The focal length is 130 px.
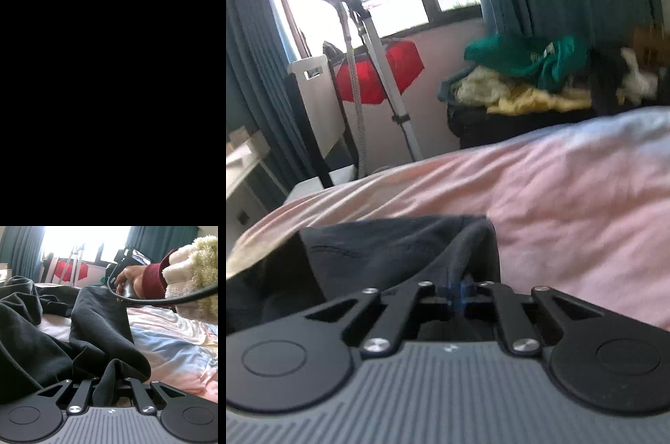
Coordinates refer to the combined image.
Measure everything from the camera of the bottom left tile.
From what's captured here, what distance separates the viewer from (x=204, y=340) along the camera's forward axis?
51.4 cm

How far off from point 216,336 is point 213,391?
2.471ft

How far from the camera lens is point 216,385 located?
19.4 cm

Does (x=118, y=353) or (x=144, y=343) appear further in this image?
(x=144, y=343)

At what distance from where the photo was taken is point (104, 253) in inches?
65.28

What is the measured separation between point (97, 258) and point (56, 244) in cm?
71.5

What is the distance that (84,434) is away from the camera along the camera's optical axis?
42mm

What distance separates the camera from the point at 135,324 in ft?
1.33

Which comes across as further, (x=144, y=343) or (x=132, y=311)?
(x=132, y=311)

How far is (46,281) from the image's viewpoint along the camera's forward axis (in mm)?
947

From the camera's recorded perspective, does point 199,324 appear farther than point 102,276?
No

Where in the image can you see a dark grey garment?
(26, 343)

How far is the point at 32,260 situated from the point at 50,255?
0.87 meters

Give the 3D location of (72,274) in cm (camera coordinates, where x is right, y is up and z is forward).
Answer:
(-40.3, 66.7, 121.9)

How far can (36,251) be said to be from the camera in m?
1.27

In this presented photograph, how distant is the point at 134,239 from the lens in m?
1.37

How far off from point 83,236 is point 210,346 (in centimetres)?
133.0

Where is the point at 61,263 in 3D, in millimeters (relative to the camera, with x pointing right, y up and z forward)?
(-530, 796, 1164)
